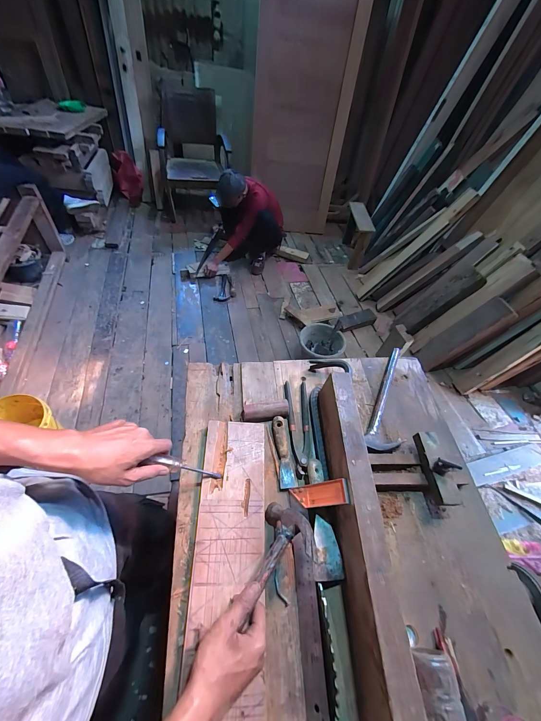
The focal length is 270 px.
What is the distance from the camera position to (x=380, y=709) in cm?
32.0

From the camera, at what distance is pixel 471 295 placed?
1682 millimetres

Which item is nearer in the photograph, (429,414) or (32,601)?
(32,601)

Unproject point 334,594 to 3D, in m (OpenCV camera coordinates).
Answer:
(0.110, 0.408, 0.455)

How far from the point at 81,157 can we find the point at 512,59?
9.520 ft

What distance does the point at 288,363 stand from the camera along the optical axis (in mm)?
720

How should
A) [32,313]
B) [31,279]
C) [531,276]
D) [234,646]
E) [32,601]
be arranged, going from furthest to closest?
1. [31,279]
2. [32,313]
3. [531,276]
4. [234,646]
5. [32,601]

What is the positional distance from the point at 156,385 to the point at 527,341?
6.784ft

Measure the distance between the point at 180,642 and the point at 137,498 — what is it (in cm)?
34.6

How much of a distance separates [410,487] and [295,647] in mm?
343

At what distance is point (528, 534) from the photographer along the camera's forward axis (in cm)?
117.8

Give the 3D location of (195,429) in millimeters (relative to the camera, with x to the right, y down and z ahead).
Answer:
(-164, 152, 581)

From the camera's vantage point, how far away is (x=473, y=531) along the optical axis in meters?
0.527

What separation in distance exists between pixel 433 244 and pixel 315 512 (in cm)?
208.8

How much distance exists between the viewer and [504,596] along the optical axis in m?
0.473

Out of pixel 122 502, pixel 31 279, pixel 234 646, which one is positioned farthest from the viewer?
pixel 31 279

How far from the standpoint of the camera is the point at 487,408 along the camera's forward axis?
1687 millimetres

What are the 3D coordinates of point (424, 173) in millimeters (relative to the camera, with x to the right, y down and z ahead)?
(1135, -1372, 2087)

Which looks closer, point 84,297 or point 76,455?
point 76,455

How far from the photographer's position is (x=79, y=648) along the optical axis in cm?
31.5

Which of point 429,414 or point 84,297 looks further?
point 84,297

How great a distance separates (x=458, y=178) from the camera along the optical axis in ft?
6.241

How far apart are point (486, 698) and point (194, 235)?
2828 millimetres
